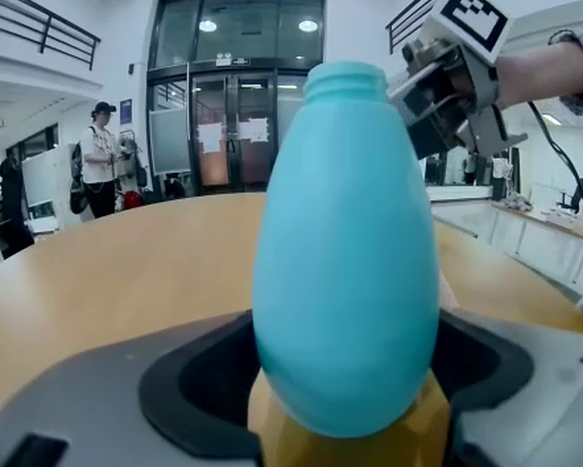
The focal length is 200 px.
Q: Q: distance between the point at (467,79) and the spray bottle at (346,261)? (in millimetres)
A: 172 millimetres
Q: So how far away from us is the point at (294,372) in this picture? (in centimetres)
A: 7.9 centimetres
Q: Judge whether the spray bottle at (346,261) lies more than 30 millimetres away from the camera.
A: yes
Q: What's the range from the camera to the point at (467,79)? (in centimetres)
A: 8.8 centimetres
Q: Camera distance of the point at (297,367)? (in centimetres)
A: 7.7 centimetres
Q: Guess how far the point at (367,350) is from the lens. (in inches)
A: 2.6 inches
